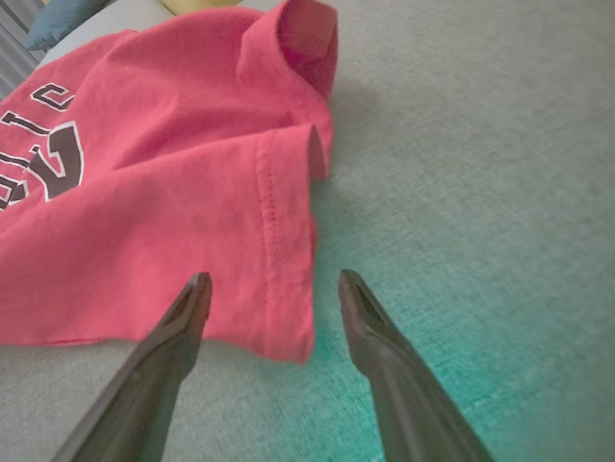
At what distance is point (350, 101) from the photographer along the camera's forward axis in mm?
172

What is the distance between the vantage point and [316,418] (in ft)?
0.34

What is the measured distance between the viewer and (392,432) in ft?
0.22

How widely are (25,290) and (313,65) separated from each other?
16.5cm

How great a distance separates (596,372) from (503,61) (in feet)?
0.43

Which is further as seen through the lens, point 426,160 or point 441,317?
point 426,160

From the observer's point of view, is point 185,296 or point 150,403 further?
point 185,296

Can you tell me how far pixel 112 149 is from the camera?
0.484 ft

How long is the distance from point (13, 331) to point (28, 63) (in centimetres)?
388.1

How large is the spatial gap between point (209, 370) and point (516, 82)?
0.581 feet

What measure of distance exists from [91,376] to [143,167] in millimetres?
97

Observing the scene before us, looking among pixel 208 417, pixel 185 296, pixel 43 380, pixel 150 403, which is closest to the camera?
pixel 150 403

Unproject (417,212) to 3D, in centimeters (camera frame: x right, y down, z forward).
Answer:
(4.3, -0.7, 13.1)

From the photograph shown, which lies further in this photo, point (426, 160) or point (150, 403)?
point (426, 160)

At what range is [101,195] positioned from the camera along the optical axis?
0.12 m

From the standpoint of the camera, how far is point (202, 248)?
0.390ft

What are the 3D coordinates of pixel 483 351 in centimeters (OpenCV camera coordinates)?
(5.6, 3.9, 10.4)

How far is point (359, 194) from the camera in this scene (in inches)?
5.55

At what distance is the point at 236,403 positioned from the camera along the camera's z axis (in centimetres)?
11.0

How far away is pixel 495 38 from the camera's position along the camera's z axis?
166 mm

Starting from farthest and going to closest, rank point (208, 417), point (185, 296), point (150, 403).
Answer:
point (208, 417) > point (185, 296) > point (150, 403)

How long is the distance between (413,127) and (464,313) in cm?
8.5

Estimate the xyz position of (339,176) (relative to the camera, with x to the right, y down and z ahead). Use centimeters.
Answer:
(1.4, -2.4, 14.8)
